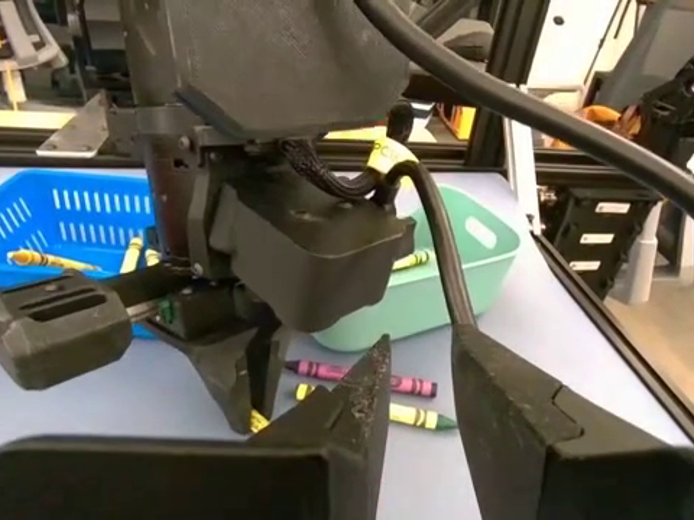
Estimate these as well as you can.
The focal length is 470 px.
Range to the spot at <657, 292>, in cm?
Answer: Approximately 169.5 centimetres.
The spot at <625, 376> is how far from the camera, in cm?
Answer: I'd say 29.4 centimetres.
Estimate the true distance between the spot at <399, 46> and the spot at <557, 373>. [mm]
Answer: About 252 millimetres.
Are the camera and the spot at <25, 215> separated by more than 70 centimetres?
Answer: No.
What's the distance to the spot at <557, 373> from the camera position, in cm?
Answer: I'd estimate 29.1 centimetres.
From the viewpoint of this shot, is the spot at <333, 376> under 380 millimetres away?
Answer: Yes.
